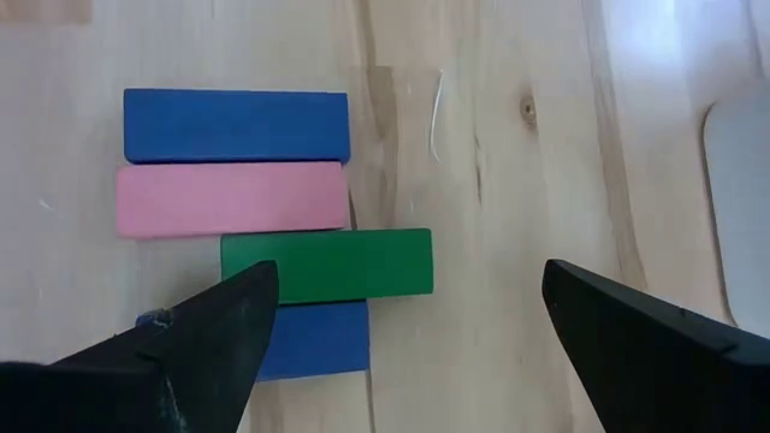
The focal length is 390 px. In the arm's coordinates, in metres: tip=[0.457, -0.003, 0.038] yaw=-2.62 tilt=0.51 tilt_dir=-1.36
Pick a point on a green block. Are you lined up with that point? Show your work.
Green block: at (362, 264)
Going straight down, the gripper lands at: (396, 276)
Offset right in the picture ≈ -0.013 m
Offset up in the picture ≈ 0.004 m
Picture right, in the arm's axes = (cos(yaw), sin(yaw)) = (cos(-2.62), sin(-2.62)) = (-0.867, -0.498)
Picture up, in the arm's axes = (-sin(yaw), cos(yaw)) = (0.498, -0.867)
Move = offset right × picture right + offset up × picture up = -0.013 × (-0.867, -0.498) + 0.004 × (0.498, -0.867) = (0.013, 0.003) m
New position = tip + move = (0.457, -0.003) + (0.013, 0.003) = (0.470, 0.000) m
Distance to move = √(0.013² + 0.003²) = 0.013 m
Lined up (within 0.02 m)? 0.013 < 0.02, so yes
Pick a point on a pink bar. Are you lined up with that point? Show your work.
Pink bar: at (185, 199)
Going straight down, the gripper lands at: (396, 276)
Offset right in the picture ≈ -0.072 m
Offset up in the picture ≈ 0.025 m
Picture right, in the arm's axes = (cos(yaw), sin(yaw)) = (cos(-2.62), sin(-2.62)) = (-0.867, -0.498)
Picture up, in the arm's axes = (-sin(yaw), cos(yaw)) = (0.498, -0.867)
Move = offset right × picture right + offset up × picture up = -0.072 × (-0.867, -0.498) + 0.025 × (0.498, -0.867) = (0.075, 0.014) m
New position = tip + move = (0.457, -0.003) + (0.075, 0.014) = (0.532, 0.011) m
Distance to move = √(0.075² + 0.014²) = 0.076 m
Lined up (within 0.02 m)? 0.076 ≥ 0.02, so no
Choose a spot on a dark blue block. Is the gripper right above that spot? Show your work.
Dark blue block: at (319, 340)
Going straight down, the gripper lands at: (396, 276)
Offset right in the picture ≈ -0.028 m
Offset up in the picture ≈ -0.022 m
Picture right, in the arm's axes = (cos(yaw), sin(yaw)) = (cos(-2.62), sin(-2.62)) = (-0.867, -0.498)
Picture up, in the arm's axes = (-sin(yaw), cos(yaw)) = (0.498, -0.867)
Move = offset right × picture right + offset up × picture up = -0.028 × (-0.867, -0.498) + (-0.022) × (0.498, -0.867) = (0.013, 0.033) m
New position = tip + move = (0.457, -0.003) + (0.013, 0.033) = (0.470, 0.030) m
Distance to move = √(0.013² + 0.033²) = 0.035 m
Lined up (within 0.02 m)? 0.035 ≥ 0.02, so no
